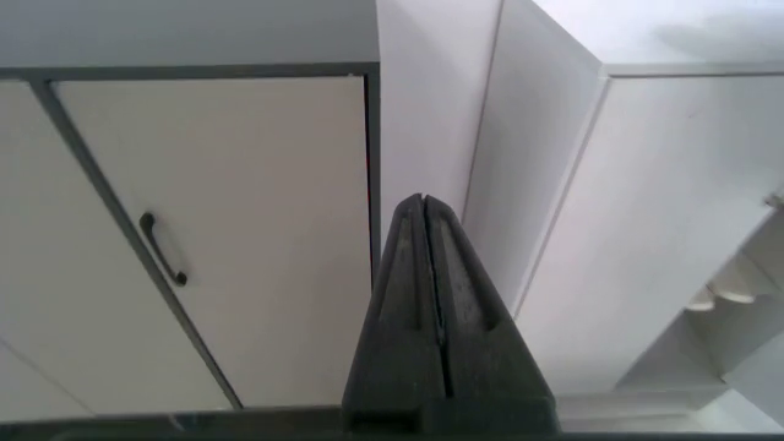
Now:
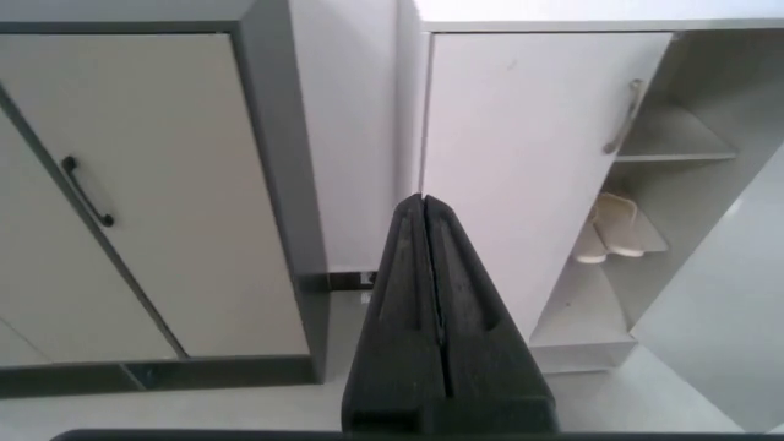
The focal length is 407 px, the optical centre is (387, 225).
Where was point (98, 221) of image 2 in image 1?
[170, 279]
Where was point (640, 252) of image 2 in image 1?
[750, 298]
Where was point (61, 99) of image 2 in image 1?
[149, 153]
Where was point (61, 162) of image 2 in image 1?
[139, 220]
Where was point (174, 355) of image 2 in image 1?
[229, 406]
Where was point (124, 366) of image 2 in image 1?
[173, 418]
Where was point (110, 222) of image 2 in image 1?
[184, 281]
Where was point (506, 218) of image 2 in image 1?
[631, 272]
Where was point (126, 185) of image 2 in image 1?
[209, 243]
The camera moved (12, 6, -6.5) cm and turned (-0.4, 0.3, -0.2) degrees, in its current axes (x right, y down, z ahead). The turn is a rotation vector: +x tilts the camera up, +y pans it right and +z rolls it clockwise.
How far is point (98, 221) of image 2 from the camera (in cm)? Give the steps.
Match in image 1: (170, 279)
Lens distortion: small
With the camera's turn undone = (170, 279) rotated by (0.4, -0.3, 0.2) degrees = (167, 275)
Shift in x = 167 - 98 = 69 px
Pixels from centre = 167 - 387 = -220 px
Depth = (focal length * move right - pixels from centre * move ahead) / shift = (407 * 12 - (-220) * (-6.5)) / 69 = (4884 - 1430) / 69 = 3454 / 69 = 50.1 cm
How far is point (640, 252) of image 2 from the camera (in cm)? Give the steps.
Match in image 1: (750, 298)
Lens distortion: small
With the camera's turn undone = (750, 298) rotated by (0.4, -0.3, 0.2) degrees = (745, 296)
Shift in x = 745 - 640 = 105 px
Pixels from centre = 745 - 387 = 358 px
Depth = (focal length * move right - pixels from centre * move ahead) / shift = (407 * 12 - 358 * (-6.5)) / 105 = (4884 - (-2327)) / 105 = 7211 / 105 = 68.7 cm
